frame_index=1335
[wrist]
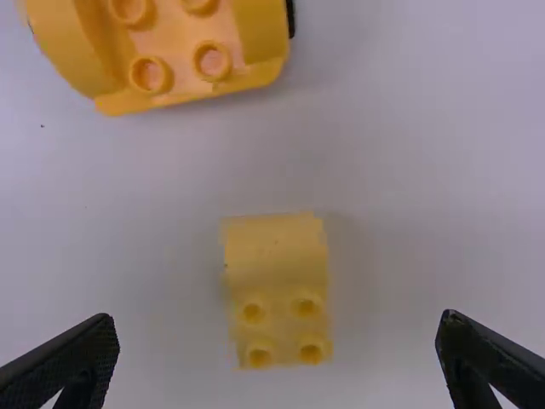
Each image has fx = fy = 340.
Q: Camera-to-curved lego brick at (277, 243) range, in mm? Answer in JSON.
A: {"result_mm": 99}
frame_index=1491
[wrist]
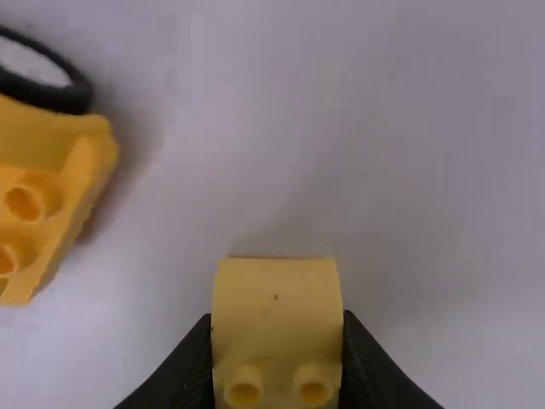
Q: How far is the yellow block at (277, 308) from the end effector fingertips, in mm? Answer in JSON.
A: {"result_mm": 20}
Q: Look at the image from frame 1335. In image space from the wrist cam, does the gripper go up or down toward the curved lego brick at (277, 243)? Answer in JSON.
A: {"result": "up"}
